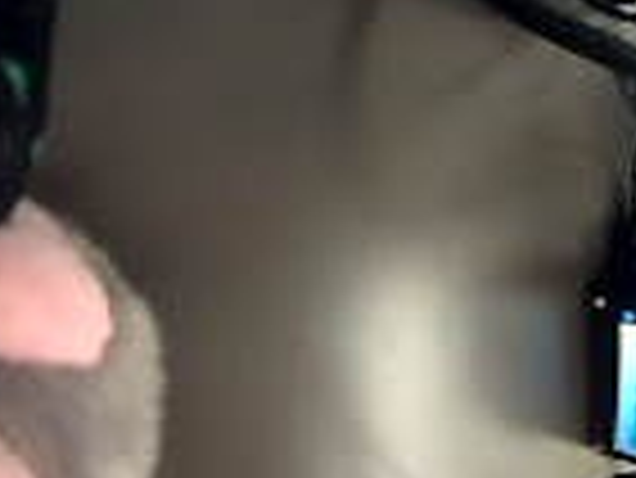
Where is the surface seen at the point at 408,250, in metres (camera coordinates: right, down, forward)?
(0.025, 0.003, 0.092)

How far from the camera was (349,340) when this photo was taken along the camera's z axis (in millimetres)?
82

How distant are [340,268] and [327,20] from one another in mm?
67

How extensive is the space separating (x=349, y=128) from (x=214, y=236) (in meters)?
0.04

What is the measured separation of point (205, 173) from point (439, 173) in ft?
0.21

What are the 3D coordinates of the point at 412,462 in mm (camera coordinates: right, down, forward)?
(29, 70, 88)

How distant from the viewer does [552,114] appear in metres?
0.13

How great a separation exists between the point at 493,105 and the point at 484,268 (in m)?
0.06

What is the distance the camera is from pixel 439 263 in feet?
0.32

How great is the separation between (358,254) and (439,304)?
3.2cm

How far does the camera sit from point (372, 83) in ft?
0.30

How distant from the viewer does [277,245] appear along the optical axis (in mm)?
77

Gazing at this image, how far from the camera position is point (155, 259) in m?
0.07

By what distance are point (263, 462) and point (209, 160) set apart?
0.07 m

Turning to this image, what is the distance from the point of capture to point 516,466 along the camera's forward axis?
113 millimetres

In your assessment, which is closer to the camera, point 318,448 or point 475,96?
point 318,448

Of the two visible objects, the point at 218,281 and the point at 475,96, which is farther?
the point at 475,96

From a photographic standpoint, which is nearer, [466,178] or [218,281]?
[218,281]

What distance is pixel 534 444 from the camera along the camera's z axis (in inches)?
4.65

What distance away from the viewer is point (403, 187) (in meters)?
0.09

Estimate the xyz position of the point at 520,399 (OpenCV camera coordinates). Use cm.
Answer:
(8.4, 6.4, 11.4)
